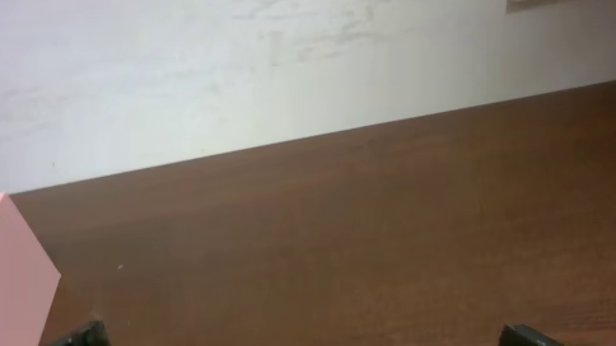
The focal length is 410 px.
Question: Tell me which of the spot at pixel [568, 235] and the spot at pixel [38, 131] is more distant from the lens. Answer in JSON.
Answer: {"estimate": "spot at pixel [38, 131]"}

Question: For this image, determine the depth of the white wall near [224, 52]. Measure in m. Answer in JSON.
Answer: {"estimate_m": 0.562}

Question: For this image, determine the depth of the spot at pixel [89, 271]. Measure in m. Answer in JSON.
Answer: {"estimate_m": 0.415}

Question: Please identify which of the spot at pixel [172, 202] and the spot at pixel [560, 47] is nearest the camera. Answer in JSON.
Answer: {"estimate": "spot at pixel [172, 202]"}

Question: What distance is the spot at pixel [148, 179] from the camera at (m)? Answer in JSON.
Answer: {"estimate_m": 0.586}

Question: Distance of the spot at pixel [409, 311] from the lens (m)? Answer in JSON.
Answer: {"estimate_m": 0.305}

